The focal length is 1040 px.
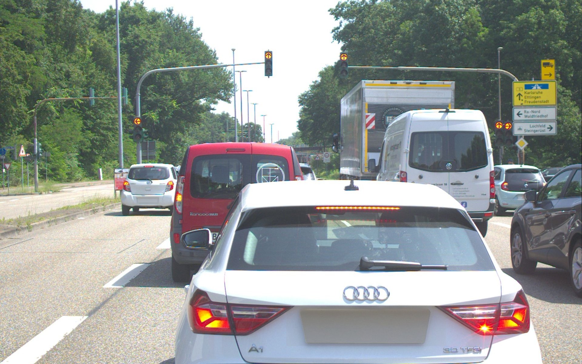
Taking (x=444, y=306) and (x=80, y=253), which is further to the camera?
(x=80, y=253)

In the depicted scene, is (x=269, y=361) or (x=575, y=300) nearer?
(x=269, y=361)

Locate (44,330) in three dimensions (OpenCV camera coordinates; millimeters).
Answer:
(-2207, 1359, 9366)

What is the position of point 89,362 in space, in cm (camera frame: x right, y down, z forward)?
(-153, 140, 795)

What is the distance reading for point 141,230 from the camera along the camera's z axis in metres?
23.5

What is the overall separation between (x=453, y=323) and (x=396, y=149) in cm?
1963

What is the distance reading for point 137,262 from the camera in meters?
15.9

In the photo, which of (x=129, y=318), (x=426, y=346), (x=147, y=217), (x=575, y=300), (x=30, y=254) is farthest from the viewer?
(x=147, y=217)

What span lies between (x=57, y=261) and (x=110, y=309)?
543 cm

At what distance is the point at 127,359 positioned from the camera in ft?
26.5

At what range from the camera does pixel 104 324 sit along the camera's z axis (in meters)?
9.84

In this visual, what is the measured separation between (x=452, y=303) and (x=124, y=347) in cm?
464

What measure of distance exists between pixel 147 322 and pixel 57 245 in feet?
31.5

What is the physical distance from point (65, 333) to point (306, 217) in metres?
5.03

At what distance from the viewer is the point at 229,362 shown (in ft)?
14.7

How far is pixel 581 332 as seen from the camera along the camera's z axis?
9.56m

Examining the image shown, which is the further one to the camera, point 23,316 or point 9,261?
point 9,261

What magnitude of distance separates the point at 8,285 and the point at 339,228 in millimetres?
9098

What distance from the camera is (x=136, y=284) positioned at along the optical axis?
43.0 feet

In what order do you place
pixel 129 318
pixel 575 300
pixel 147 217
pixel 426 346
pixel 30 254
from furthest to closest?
pixel 147 217 → pixel 30 254 → pixel 575 300 → pixel 129 318 → pixel 426 346

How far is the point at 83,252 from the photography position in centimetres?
1778

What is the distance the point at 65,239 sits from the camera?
2028cm

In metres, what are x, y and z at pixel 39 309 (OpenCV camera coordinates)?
(-2.59, 1.35, 10.79)
